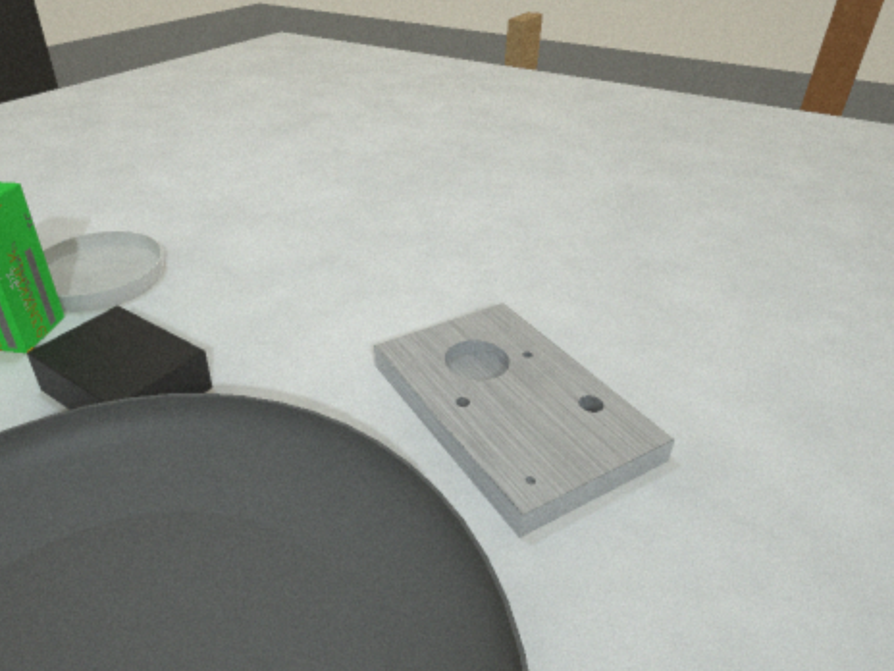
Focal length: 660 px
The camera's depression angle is 36°.
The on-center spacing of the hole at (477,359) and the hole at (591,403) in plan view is 0.066 metres.
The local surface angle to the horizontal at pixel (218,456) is 31°.
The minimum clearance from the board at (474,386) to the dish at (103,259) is 0.175 metres.
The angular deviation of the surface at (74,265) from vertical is 89°.
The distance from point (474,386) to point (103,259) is 0.300 metres.
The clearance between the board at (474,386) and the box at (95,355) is 0.092 metres.
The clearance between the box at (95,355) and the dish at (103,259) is 0.042 metres.
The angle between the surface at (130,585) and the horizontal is 0°.
